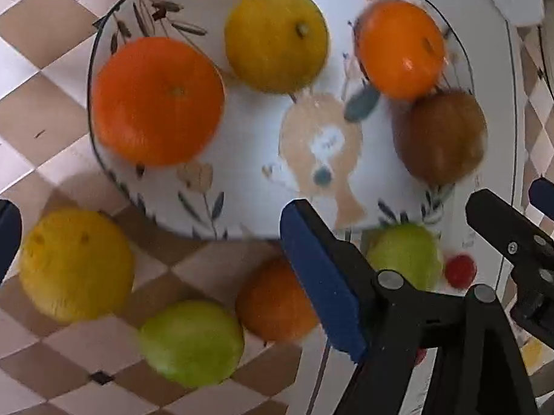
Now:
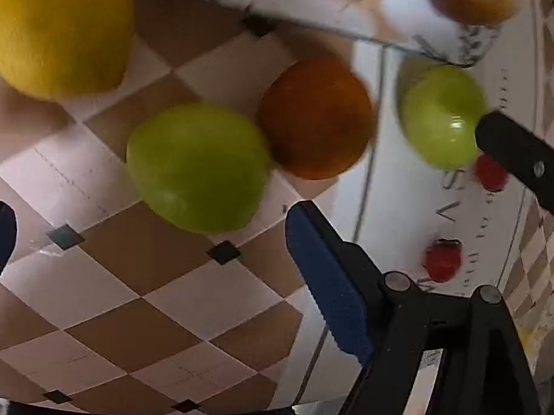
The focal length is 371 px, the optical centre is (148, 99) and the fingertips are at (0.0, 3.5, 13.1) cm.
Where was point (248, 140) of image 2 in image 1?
[226, 333]
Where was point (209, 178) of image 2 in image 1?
[197, 361]
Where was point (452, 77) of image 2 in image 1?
[412, 237]
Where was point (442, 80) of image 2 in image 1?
[403, 240]
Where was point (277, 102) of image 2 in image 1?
[248, 301]
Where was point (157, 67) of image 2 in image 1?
[157, 267]
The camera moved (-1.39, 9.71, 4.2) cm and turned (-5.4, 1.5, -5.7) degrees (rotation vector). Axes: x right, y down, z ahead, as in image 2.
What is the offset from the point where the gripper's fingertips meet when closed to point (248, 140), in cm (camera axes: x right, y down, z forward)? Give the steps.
Match in image 1: (226, 333)
Lens distortion: too large to triangulate
Depth by eye ≈ 13.6 cm
Right of the camera = (x - centre x) · depth / focal length = (248 - 148) · 13.6 / 371 = 3.7 cm
Down from the camera = (y - centre y) · depth / focal length = (140 - 99) · 13.6 / 371 = 1.5 cm
From the fingertips = (right, down, depth) - fingertips = (3.7, 1.5, 13.6) - (0.0, 3.5, 13.1) = (3.7, -2.0, 0.5) cm
Between the fingers? maybe
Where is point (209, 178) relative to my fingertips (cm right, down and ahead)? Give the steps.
Match in image 1: (197, 361)
Lens distortion: too large to triangulate
Depth by eye ≈ 13.0 cm
Right of the camera = (x - centre x) · depth / focal length = (209 - 148) · 13.0 / 371 = 2.1 cm
Down from the camera = (y - centre y) · depth / focal length = (178 - 99) · 13.0 / 371 = 2.8 cm
From the fingertips = (right, down, depth) - fingertips = (2.1, 2.8, 13.0) - (0.0, 3.5, 13.1) = (2.1, -0.7, -0.1) cm
Between the fingers? maybe
